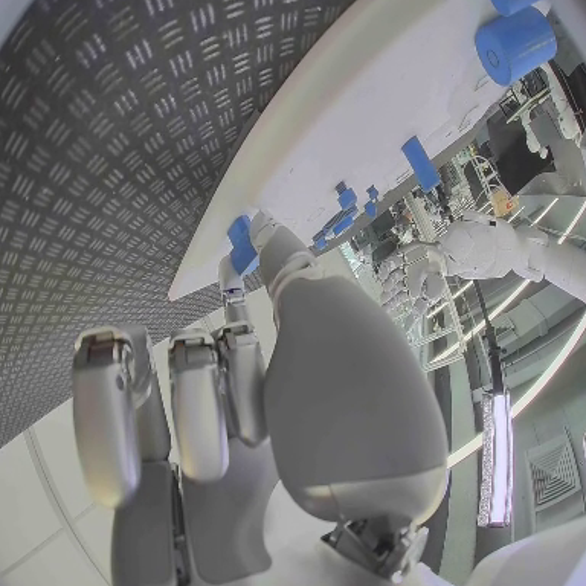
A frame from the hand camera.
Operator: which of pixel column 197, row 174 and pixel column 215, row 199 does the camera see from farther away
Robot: The more distant is pixel column 215, row 199.
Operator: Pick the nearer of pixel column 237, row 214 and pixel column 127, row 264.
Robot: That would be pixel column 127, row 264.
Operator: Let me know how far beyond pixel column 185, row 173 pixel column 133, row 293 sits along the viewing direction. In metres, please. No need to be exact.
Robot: About 0.04 m.
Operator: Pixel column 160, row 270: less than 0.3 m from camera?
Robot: Yes.
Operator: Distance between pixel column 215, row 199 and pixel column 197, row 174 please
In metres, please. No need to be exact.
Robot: I get 0.02 m.
